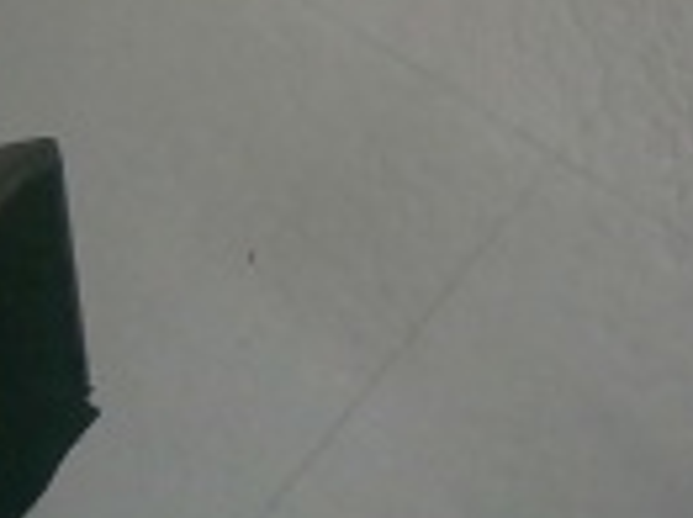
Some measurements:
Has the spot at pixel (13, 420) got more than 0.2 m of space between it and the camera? no
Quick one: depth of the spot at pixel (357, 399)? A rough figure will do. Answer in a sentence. The camera is 0.19 m from the spot at pixel (357, 399).
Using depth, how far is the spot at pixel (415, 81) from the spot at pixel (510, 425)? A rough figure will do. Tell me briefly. Somewhere around 0.07 m.
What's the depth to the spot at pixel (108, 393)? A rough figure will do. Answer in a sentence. Its depth is about 0.20 m.
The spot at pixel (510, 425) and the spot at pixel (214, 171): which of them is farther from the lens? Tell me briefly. Looks like the spot at pixel (214, 171).
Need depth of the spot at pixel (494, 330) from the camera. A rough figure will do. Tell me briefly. Roughly 0.19 m.
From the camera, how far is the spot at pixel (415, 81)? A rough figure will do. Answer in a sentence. That's 0.21 m.
